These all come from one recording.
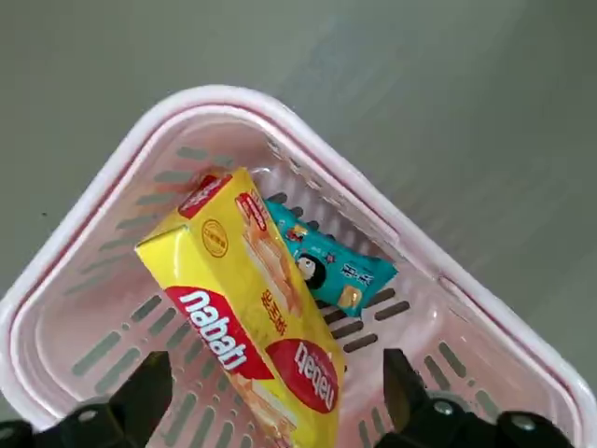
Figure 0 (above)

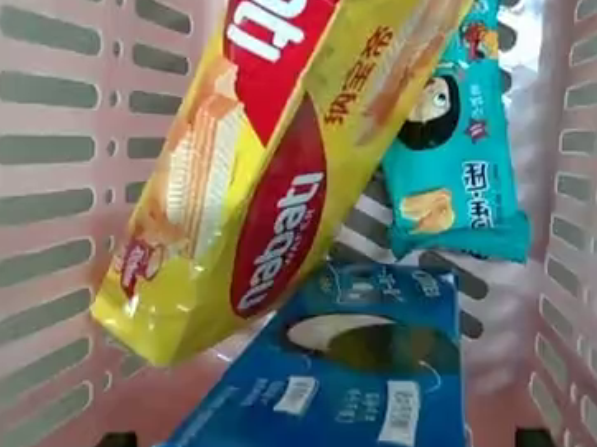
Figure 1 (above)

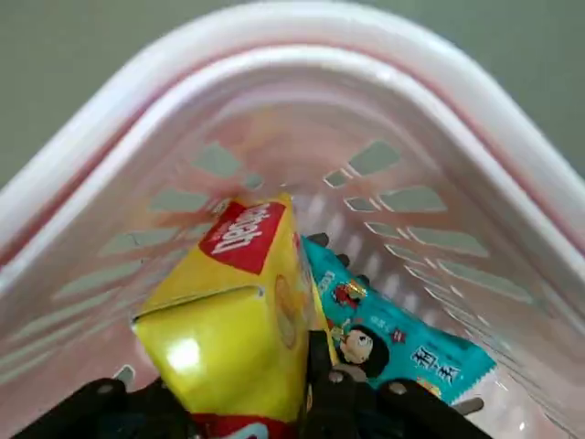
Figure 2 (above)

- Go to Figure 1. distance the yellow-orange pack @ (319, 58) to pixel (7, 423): 13.5 cm
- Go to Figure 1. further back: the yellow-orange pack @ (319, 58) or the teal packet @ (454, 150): the teal packet
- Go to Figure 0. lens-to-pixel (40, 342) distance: 18.9 cm
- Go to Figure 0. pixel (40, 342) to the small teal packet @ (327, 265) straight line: 18.7 cm
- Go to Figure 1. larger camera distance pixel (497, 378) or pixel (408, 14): pixel (497, 378)
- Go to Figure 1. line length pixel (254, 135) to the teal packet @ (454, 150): 9.1 cm
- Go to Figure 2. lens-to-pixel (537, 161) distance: 6.3 cm
